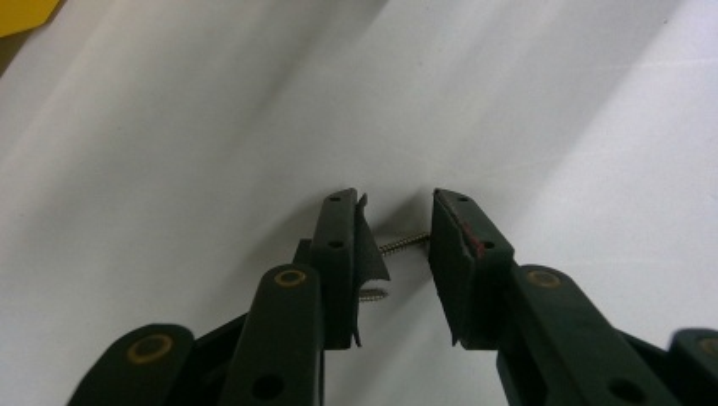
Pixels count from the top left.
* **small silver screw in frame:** yes
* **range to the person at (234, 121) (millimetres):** person not found
